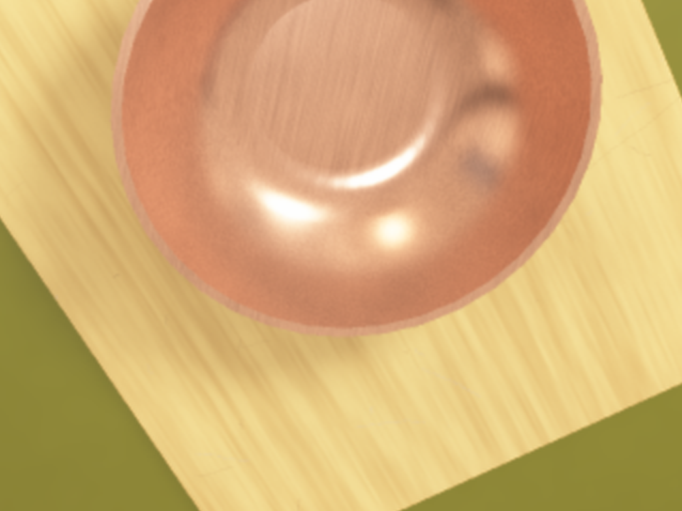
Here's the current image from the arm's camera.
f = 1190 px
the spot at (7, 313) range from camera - 391 mm
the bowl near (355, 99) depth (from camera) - 369 mm
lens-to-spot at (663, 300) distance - 415 mm
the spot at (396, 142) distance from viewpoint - 376 mm
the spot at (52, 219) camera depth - 377 mm
